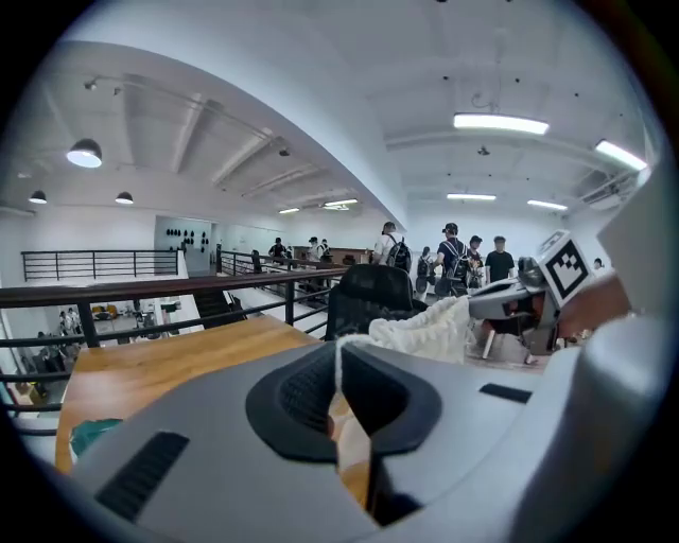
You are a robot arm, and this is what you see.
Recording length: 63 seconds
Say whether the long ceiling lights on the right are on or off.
The long ceiling lights on the right are on.
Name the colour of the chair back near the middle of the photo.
The chair back is black.
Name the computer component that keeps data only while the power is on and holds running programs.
RAM
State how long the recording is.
63 seconds
Identify whichever of the surface at (436,242) and the chair located at (365,296) lies farther from the camera. Answer in JSON.
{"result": "surface at (436,242)"}
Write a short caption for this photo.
Gripper's view of a busy white-walled workspace
